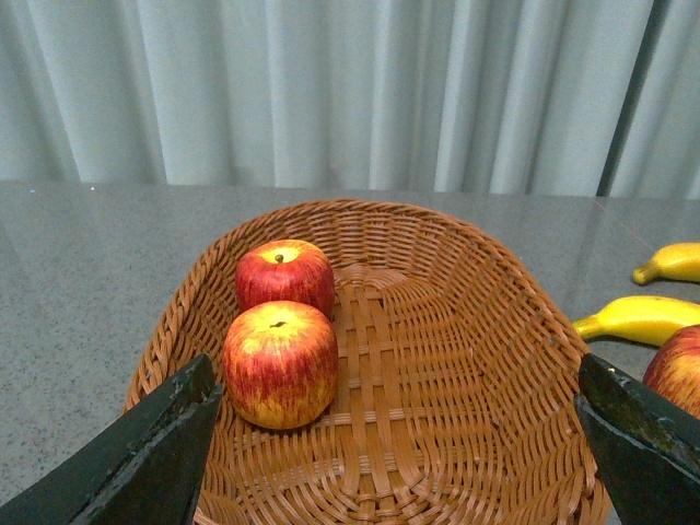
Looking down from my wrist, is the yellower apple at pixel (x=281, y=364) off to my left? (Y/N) Y.
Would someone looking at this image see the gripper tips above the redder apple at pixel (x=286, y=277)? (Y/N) N.
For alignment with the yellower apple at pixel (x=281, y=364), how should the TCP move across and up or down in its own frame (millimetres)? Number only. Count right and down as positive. [-44, 86]
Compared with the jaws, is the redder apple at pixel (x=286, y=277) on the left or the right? left
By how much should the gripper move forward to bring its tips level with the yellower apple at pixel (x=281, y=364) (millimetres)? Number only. 93
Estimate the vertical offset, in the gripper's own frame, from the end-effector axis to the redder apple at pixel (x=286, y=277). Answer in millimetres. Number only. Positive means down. 79
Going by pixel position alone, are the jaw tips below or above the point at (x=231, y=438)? Above.
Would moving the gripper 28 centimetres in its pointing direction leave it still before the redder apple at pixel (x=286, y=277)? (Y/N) N.
